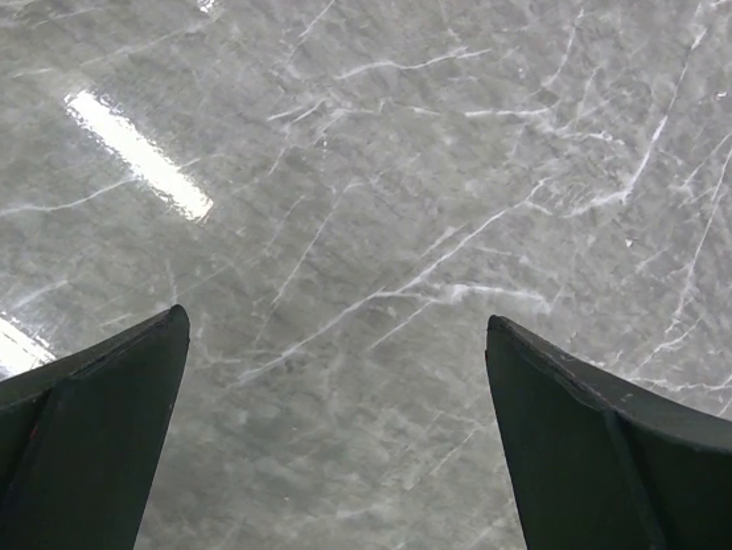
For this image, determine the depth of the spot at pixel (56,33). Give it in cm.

26.7 cm

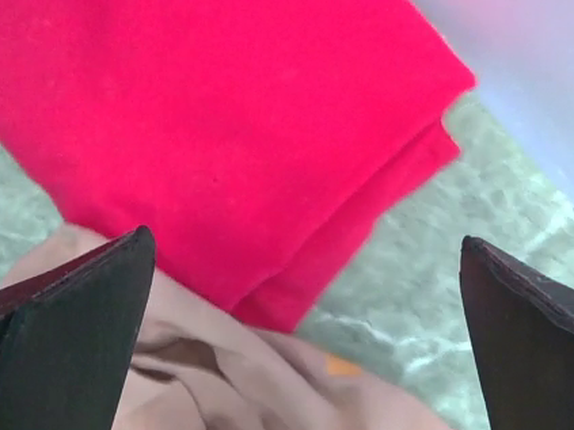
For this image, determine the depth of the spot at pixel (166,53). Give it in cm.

26.6 cm

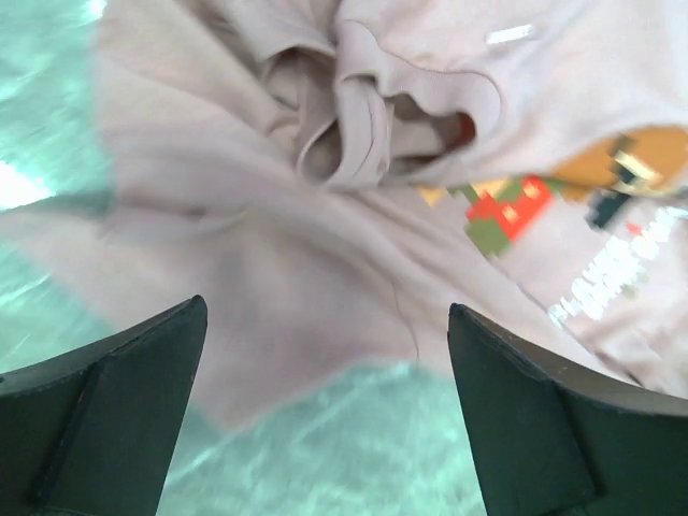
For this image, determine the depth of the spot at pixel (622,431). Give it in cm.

5.6 cm

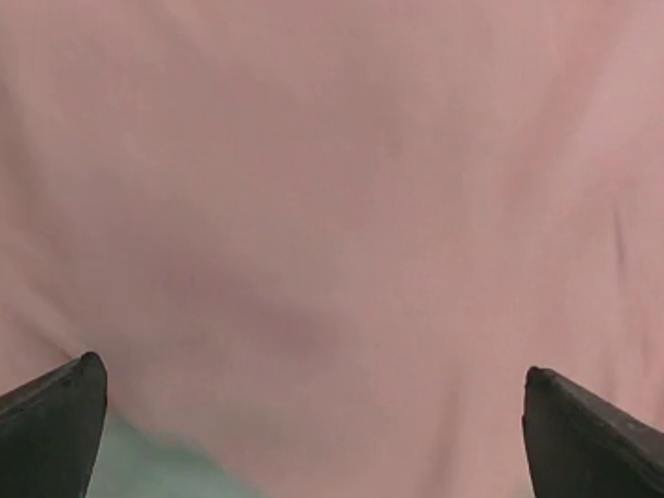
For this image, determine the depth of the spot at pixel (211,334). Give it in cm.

29.8 cm

